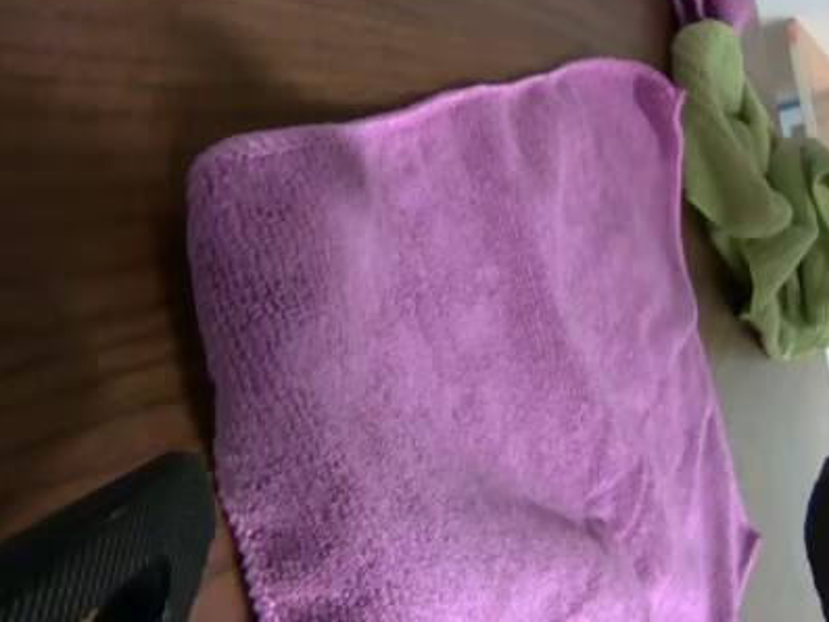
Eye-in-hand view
Which horizontal direction in the frame leads the green towel near (x=742, y=193) to the cloth near (x=472, y=458)?
left
What is the depth of the green towel near (x=742, y=193) relative to the cloth near (x=472, y=458), as seen from the camera: closer or farther?
farther
In the image, does the cloth near (x=472, y=458) appear up or down from the green towel near (x=742, y=193)?
down
